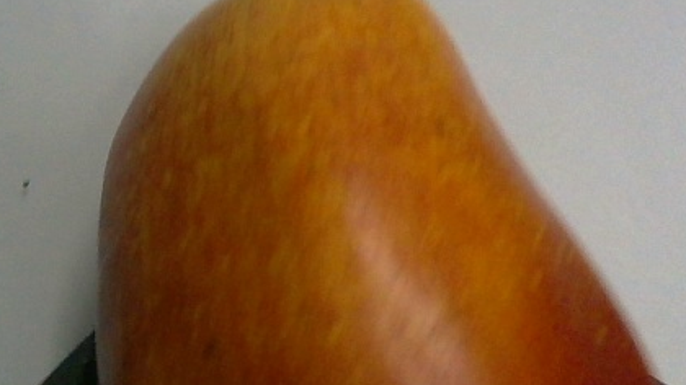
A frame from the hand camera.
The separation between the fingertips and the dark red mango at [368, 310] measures 4cm.
